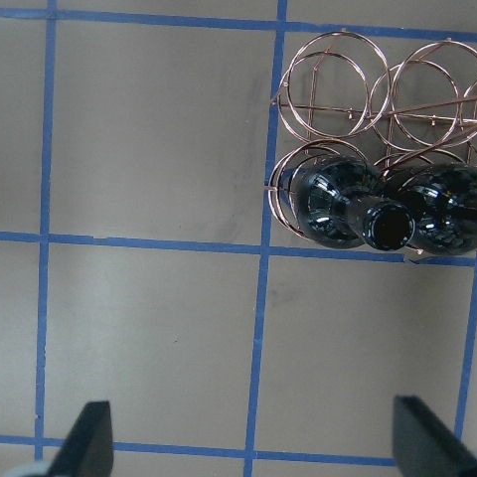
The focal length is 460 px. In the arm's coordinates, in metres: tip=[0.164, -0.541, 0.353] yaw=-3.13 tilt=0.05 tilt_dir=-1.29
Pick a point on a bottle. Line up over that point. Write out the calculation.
Bottle: pixel (342, 213)
Where the gripper would land: (230, 275)
Error right in the image ~ 0.071 m
Error up in the image ~ 0.067 m
Image right, in the arm's axes = (cos(yaw), sin(yaw)) = (cos(-3.13), sin(-3.13)) = (-1.000, -0.012)
Image up, in the arm's axes = (-sin(yaw), cos(yaw)) = (0.012, -1.000)
Move = error right * image right + error up * image up = 0.071 * (-1.000, -0.012) + 0.067 * (0.012, -1.000) = (-0.070, -0.068) m
Goal = tip + move = (0.164, -0.541) + (-0.070, -0.068) = (0.094, -0.609) m
Length of the move = sqrt((-0.070)**2 + (-0.068)**2) = 0.098 m
Lined up before the move (within 0.02 m)? 0.098 >= 0.02, so no
